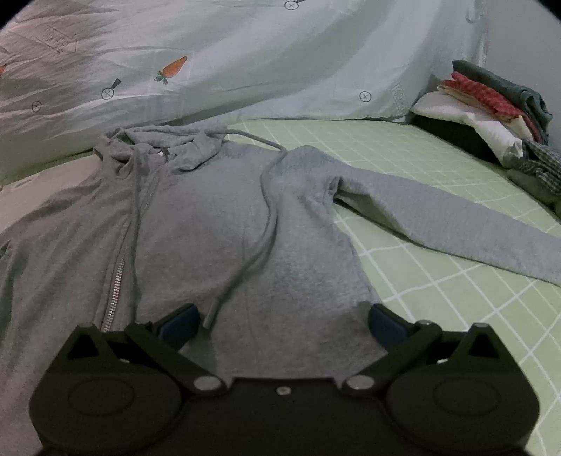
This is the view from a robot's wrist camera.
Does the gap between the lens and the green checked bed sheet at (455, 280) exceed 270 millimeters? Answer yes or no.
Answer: no
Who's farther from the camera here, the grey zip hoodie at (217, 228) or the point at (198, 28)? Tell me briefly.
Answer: Farther: the point at (198, 28)
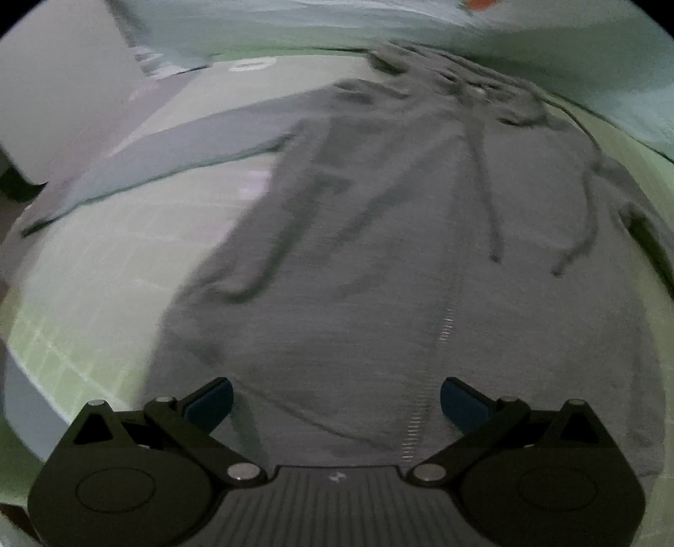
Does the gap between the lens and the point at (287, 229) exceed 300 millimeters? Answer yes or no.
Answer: no
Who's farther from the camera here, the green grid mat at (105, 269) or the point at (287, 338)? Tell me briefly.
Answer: Farther: the green grid mat at (105, 269)
